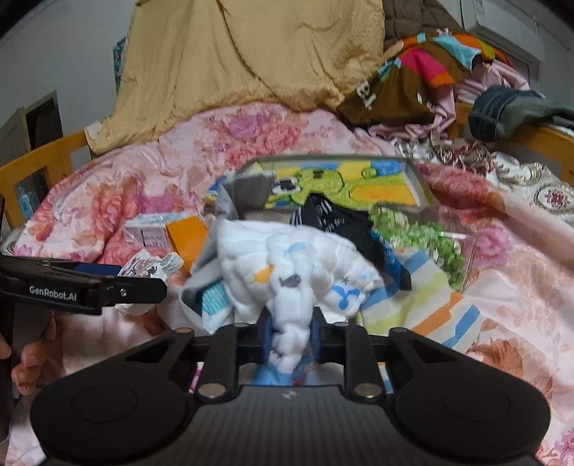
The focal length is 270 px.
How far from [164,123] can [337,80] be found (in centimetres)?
63.5

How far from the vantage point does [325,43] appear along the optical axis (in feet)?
2.801

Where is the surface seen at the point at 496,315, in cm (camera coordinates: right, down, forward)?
(18.7, 6.0, 18.3)

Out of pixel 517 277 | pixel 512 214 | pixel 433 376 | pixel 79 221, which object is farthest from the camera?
pixel 79 221

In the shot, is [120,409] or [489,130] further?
[489,130]

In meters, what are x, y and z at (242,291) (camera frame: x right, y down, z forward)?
(-0.028, 0.025, 0.155)

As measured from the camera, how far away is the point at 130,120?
2.686 feet

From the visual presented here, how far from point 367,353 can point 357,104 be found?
83.0cm

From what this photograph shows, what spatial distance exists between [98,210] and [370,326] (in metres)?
0.429

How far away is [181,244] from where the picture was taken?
256 mm

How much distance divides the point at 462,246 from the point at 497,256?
6.3 cm

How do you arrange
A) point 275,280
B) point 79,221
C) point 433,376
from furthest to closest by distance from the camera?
1. point 79,221
2. point 275,280
3. point 433,376

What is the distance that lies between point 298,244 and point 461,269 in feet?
0.626

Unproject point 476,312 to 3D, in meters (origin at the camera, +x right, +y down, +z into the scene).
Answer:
(0.154, 0.052, 0.178)

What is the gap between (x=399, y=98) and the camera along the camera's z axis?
1.922 ft

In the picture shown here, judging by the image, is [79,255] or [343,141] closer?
[79,255]

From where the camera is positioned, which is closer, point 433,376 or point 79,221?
point 433,376

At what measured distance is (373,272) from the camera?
0.588 ft

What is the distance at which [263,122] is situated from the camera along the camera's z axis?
779 mm

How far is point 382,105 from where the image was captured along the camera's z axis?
0.637 m

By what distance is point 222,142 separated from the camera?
29.16 inches

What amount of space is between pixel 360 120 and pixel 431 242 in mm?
611

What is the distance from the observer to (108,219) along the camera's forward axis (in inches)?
14.07
